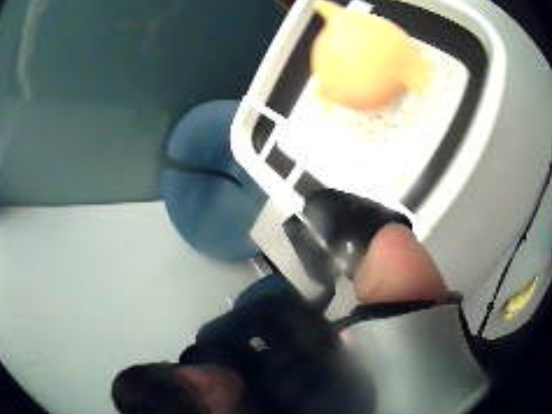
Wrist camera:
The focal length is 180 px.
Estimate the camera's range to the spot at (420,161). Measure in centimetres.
It's 21.5 centimeters away.

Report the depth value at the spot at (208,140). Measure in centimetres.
Somewhere near 93.6 centimeters.

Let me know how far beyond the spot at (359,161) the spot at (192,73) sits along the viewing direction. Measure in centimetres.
43.9 centimeters.

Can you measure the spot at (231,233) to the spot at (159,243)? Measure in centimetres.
~55.6 centimeters

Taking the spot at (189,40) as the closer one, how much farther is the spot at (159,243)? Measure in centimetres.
Estimated 56.6 centimeters.

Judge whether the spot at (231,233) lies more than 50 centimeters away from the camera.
Yes.

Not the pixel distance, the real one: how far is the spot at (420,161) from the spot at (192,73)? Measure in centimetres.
My estimate is 102.7 centimeters.

